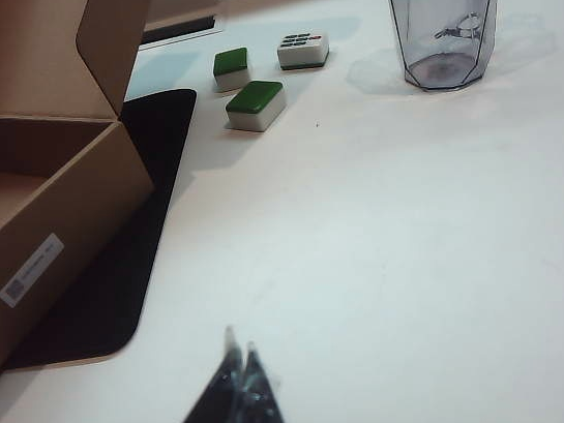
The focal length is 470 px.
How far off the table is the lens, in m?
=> 0.197 meters
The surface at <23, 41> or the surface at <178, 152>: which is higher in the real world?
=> the surface at <23, 41>
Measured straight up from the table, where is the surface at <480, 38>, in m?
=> 0.036 meters
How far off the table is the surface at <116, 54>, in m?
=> 0.102 meters
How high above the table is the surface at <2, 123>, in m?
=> 0.056 meters
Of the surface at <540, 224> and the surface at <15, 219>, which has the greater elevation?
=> the surface at <15, 219>
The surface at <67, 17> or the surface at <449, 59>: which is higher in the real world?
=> the surface at <67, 17>
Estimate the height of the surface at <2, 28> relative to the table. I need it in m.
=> 0.104 meters
